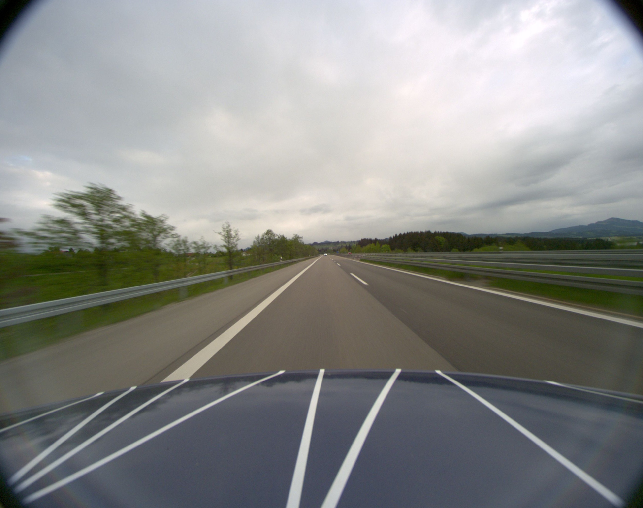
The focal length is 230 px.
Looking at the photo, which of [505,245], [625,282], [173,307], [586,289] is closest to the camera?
[625,282]

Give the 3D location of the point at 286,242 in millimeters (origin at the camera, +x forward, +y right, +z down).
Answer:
(66149, -10525, -4125)

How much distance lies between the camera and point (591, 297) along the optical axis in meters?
5.68

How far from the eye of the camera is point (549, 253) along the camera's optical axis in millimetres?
23607

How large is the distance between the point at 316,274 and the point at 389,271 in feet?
21.0

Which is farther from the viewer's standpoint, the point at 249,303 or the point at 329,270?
the point at 329,270

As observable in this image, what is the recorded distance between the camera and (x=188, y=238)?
29.3 metres

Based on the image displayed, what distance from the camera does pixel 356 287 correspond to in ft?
35.6

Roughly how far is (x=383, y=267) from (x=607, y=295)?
17.8 meters

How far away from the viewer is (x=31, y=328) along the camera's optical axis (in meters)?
4.20

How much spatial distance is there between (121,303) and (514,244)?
46.8 metres

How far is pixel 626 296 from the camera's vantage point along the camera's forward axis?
16.6ft

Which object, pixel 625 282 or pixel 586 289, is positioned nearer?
pixel 625 282

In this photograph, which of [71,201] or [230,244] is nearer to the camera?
[71,201]

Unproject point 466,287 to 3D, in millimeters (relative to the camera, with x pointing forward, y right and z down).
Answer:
(10190, 6485, 1412)

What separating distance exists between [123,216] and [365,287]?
16.9 m

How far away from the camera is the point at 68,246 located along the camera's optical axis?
1243 centimetres

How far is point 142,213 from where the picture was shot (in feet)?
64.7

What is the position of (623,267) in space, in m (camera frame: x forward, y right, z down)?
(7.20, 9.59, 0.34)

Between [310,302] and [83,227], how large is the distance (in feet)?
50.0

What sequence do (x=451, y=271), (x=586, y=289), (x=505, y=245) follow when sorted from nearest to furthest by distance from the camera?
(x=586, y=289) < (x=451, y=271) < (x=505, y=245)

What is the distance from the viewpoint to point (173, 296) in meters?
8.66

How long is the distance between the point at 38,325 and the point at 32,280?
13515 mm
